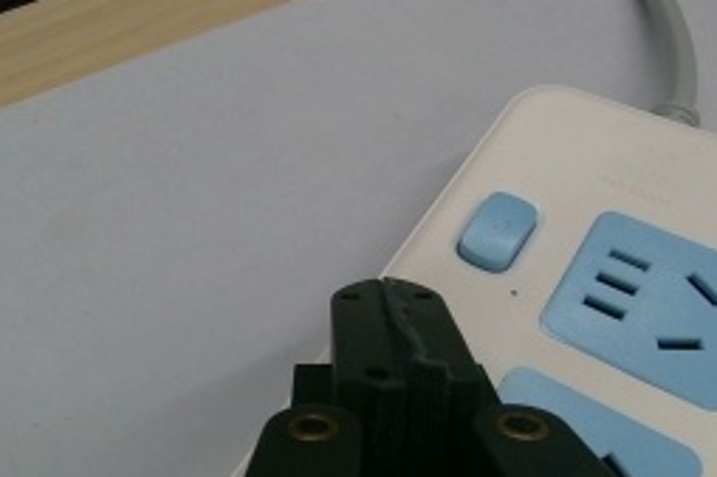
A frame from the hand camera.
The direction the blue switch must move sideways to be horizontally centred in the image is left.
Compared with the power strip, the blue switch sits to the left in the photo.
